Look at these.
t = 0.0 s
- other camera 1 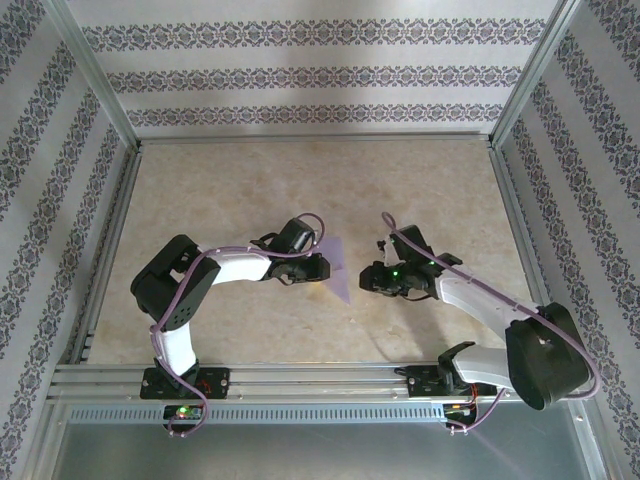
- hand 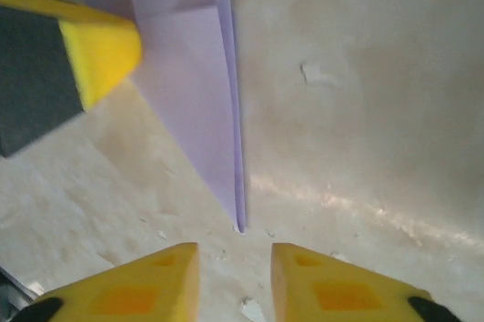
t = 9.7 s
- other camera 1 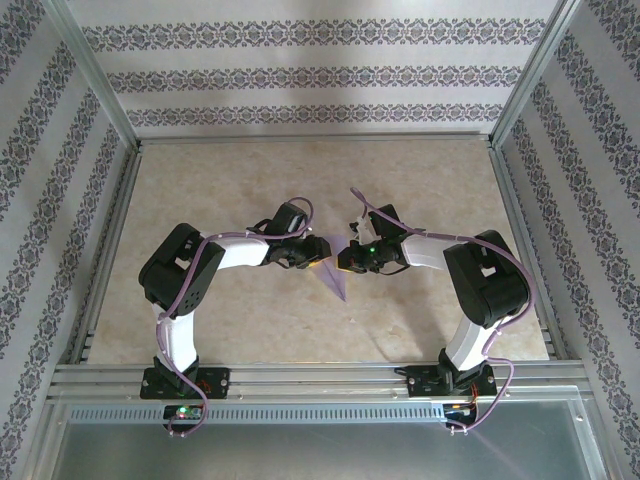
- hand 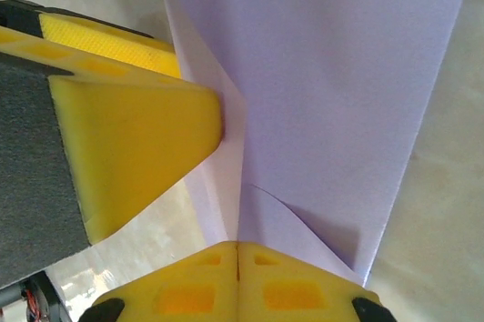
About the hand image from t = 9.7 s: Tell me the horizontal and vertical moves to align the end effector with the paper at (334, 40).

Right 2.4 cm, then up 5.3 cm

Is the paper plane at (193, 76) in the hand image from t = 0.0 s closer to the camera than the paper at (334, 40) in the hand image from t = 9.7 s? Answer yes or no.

No

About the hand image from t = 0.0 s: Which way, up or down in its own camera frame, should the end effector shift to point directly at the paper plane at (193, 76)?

Up

